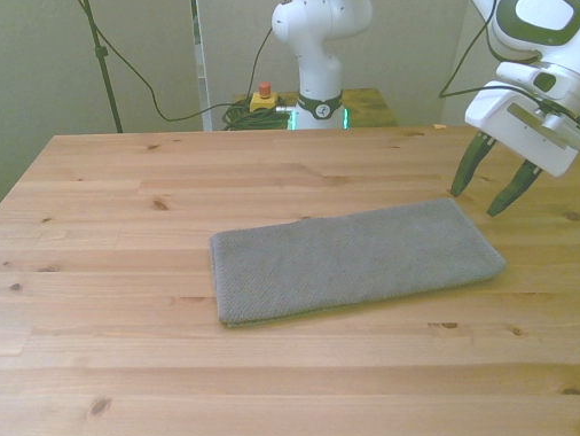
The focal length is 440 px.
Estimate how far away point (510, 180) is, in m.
0.69
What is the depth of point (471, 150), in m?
0.66
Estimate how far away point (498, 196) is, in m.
0.70
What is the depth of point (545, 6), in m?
0.60
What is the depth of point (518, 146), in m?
0.64
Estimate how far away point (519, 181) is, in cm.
67.7
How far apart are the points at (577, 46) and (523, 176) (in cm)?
19.5
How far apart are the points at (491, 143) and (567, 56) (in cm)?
14.9
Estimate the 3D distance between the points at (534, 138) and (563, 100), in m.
0.07
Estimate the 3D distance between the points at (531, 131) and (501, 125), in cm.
5.3
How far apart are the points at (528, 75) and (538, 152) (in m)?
0.13
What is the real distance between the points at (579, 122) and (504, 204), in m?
0.16
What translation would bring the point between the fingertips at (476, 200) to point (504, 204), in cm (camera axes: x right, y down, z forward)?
4.4, 0.7, 0.0
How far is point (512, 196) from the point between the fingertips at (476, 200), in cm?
5.6
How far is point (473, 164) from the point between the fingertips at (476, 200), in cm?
7.1
